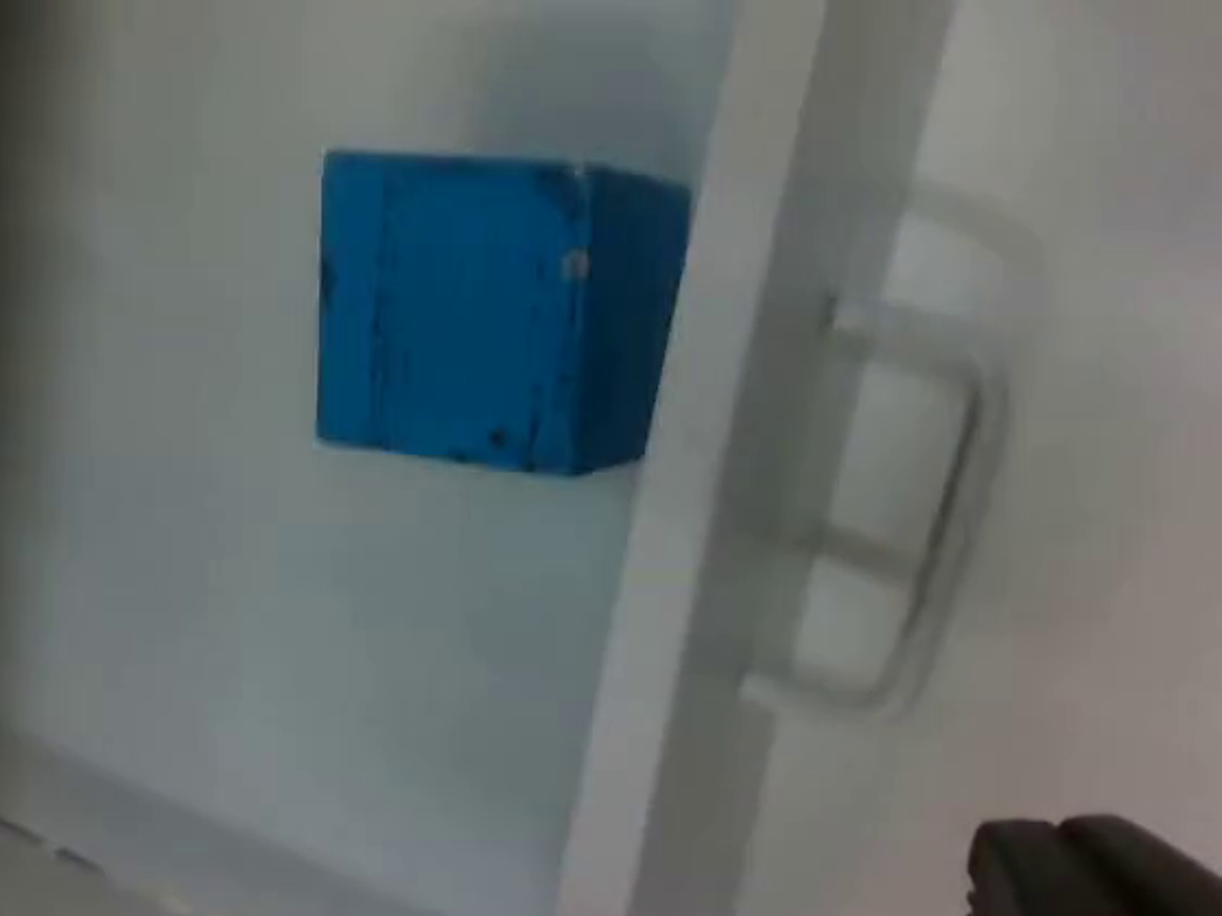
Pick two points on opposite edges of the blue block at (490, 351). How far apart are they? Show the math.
Actual size ≈ 4.9 cm
Edge pixels: (479, 464), (510, 157)
Size in pixels = √((510 − 479)² + (464 − 157)²) = 309 px
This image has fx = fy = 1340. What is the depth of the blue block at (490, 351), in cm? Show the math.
Distance = focal length × actual size ÷ size in pixels = 1340 × 4.9 ÷ 309 = 21.2 cm
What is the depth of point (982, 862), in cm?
11.5
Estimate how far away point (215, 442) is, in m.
0.32
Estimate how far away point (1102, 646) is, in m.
0.22
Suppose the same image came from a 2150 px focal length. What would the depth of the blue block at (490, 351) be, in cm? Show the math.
Distance = focal length × actual size ÷ size in pixels = 2150 × 4.9 ÷ 309 = 34.1 cm
